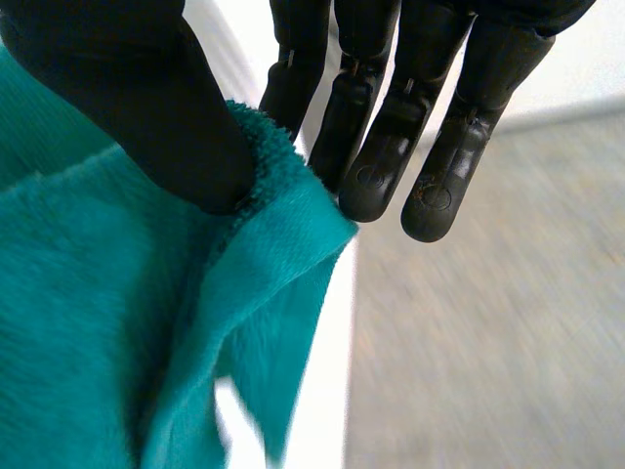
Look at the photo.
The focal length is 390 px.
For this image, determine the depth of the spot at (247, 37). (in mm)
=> 407 mm.
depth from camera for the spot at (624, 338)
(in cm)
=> 51.0 cm.
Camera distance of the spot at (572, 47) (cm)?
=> 67.9 cm.
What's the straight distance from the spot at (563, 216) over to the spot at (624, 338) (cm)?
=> 21.1 cm.
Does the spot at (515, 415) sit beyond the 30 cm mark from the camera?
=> Yes.
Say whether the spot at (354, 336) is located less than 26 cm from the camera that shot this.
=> No.
